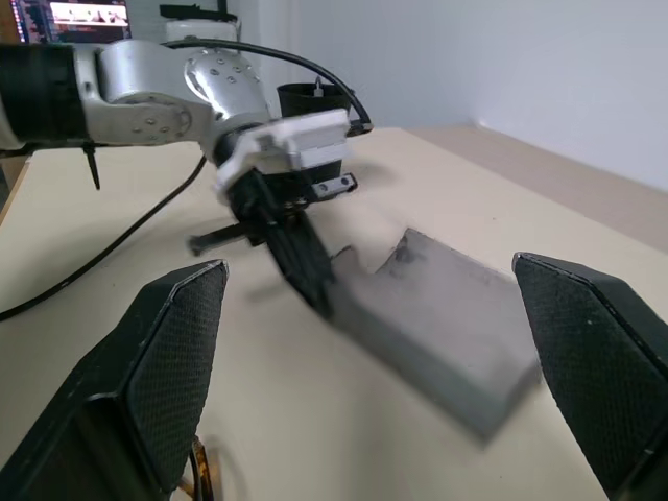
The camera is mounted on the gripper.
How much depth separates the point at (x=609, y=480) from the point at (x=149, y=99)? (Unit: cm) 18.9 centimetres.
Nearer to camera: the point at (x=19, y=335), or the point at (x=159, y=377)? the point at (x=159, y=377)
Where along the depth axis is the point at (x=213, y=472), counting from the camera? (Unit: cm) Roughly 19.2 centimetres.
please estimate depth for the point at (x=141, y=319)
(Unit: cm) The point at (x=141, y=319) sits about 6.7 centimetres away.
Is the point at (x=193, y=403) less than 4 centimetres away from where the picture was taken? No.
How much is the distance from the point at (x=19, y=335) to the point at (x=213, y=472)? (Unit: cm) My estimate is 17.5 centimetres.
